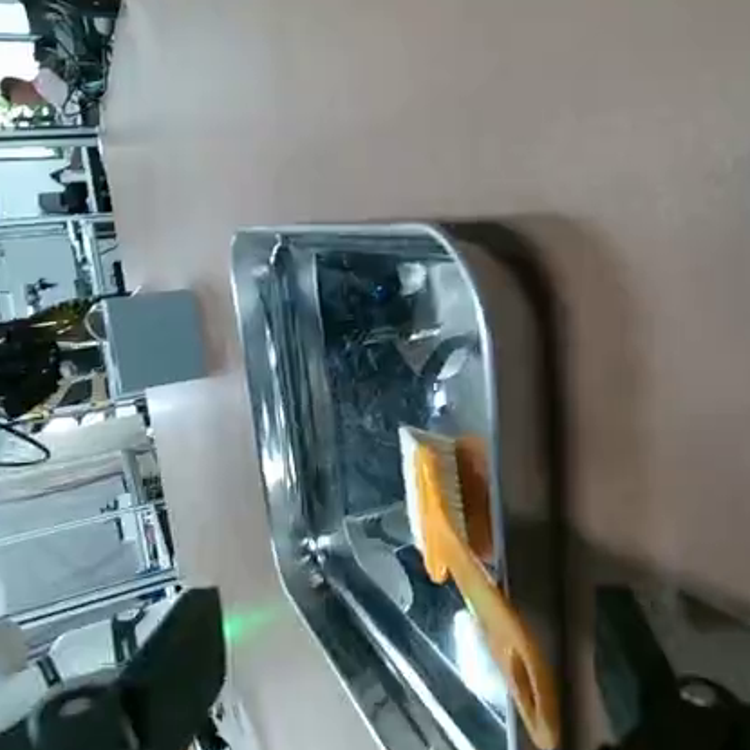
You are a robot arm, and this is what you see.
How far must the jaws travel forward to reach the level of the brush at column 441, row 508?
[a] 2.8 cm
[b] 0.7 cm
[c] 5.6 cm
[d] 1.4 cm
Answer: [c] 5.6 cm
